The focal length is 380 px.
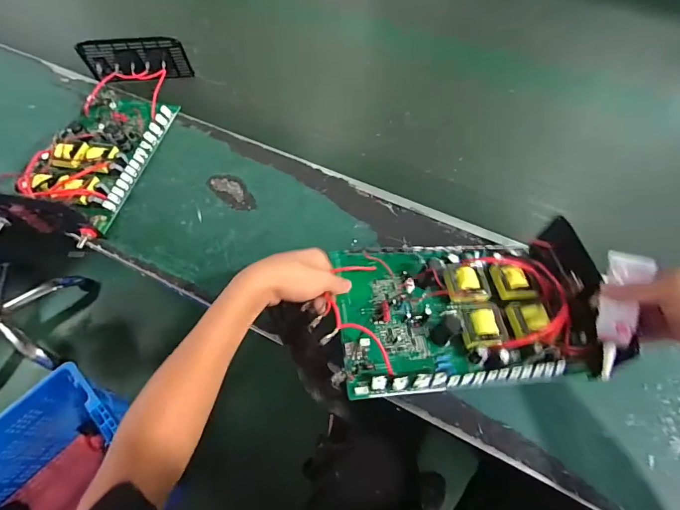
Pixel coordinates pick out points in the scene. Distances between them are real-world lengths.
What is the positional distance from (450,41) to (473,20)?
57 mm

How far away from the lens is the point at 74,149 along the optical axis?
646 millimetres

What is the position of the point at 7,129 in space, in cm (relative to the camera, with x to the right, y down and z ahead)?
(-65.7, -24.8, 75.0)

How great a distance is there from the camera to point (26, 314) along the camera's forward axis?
130.5cm

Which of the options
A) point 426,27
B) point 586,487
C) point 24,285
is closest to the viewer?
point 586,487

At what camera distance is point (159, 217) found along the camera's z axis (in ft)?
2.019

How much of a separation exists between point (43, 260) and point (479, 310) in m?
1.775

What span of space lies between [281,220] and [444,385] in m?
0.347

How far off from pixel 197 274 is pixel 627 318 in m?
0.542

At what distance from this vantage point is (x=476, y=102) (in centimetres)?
74.7

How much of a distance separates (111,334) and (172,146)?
101.5cm

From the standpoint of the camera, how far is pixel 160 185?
643 millimetres

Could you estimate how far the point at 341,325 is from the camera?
39.7 centimetres

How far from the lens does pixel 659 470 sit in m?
0.404

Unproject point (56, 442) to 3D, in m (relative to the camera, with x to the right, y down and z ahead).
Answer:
(-0.787, 0.520, 1.052)

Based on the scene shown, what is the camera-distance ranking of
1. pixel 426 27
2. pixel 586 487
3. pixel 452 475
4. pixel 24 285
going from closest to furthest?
pixel 586 487 → pixel 426 27 → pixel 452 475 → pixel 24 285

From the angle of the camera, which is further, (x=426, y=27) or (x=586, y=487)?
(x=426, y=27)

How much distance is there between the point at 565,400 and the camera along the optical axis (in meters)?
0.450

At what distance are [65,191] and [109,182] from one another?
6.2 centimetres

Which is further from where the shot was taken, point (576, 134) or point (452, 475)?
point (452, 475)

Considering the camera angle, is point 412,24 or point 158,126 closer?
point 158,126

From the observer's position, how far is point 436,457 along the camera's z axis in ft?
3.379

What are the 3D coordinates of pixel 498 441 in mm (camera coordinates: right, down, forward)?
(182, 214, 436)
